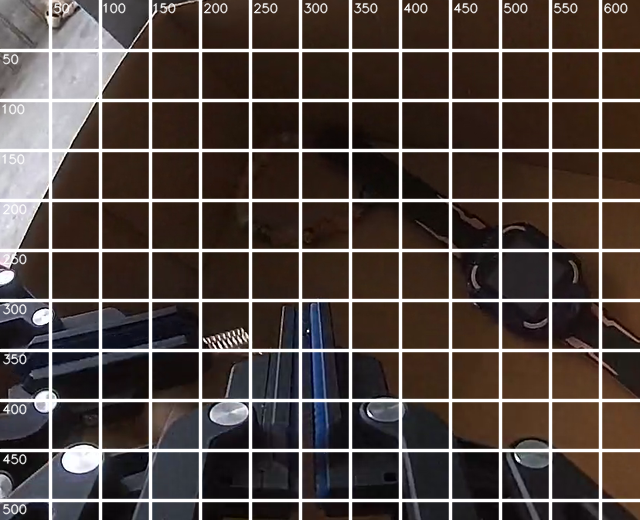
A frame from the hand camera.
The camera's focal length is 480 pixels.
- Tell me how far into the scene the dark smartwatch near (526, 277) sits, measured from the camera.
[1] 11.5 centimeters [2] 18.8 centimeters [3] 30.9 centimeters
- 2
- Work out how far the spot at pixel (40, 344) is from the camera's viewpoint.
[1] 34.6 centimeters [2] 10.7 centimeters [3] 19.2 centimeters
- 2
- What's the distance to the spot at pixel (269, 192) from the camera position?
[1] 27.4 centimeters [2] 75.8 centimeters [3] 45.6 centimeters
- 1
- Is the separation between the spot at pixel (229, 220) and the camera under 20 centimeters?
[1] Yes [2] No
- 2
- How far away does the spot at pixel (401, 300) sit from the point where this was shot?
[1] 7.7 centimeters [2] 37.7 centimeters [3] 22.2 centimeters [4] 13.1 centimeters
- 3
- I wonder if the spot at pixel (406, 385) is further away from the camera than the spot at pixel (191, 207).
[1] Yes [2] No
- 2
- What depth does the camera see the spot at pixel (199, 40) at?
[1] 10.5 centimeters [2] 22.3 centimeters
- 2
